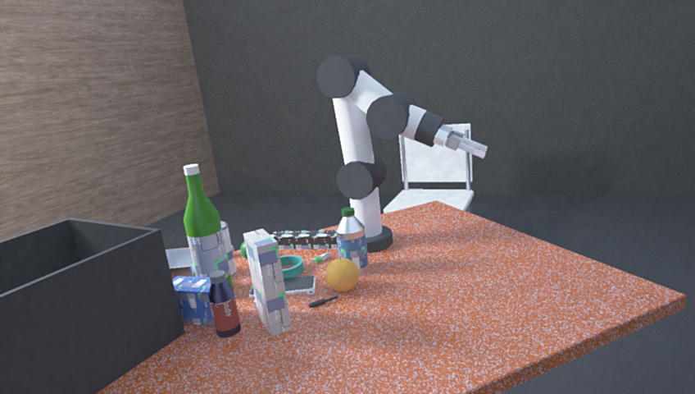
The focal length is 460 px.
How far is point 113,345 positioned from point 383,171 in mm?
717

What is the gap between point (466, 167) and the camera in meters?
2.67

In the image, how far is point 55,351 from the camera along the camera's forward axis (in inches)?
27.68

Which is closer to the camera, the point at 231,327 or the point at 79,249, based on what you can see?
the point at 231,327

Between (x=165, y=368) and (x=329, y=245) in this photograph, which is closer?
(x=165, y=368)

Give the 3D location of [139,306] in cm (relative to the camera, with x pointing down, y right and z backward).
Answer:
(19.6, -37.1, -82.4)

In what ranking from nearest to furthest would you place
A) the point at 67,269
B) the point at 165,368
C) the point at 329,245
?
the point at 67,269 < the point at 165,368 < the point at 329,245

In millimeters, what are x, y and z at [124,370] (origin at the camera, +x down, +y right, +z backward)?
(302, -389, -804)

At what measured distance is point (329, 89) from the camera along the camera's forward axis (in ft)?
3.62

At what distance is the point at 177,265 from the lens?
1203 mm

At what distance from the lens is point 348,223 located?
41.48 inches

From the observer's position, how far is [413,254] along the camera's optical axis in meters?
1.16

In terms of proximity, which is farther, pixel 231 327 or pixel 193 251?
pixel 193 251

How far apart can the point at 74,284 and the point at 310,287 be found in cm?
46.3

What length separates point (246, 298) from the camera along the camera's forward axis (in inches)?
40.49

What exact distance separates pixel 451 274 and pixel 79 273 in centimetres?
72.4

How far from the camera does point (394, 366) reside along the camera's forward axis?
745mm

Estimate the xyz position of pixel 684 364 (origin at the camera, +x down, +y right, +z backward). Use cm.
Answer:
(64.6, 130.7, -178.7)

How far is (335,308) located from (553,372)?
1302 mm

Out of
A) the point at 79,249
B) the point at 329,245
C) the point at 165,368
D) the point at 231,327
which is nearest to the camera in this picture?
the point at 165,368

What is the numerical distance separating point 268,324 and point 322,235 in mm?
409

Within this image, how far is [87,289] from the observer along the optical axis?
29.17 inches

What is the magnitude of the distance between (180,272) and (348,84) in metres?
0.59
